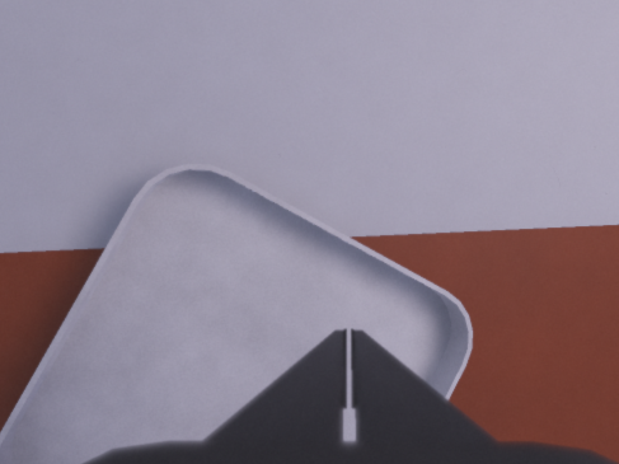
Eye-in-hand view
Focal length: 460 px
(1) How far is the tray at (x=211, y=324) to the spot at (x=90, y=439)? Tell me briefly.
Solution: Roughly 65 mm.
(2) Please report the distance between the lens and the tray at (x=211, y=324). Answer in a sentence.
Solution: The depth is 198 mm.
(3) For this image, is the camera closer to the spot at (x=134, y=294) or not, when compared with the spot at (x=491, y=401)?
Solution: Yes
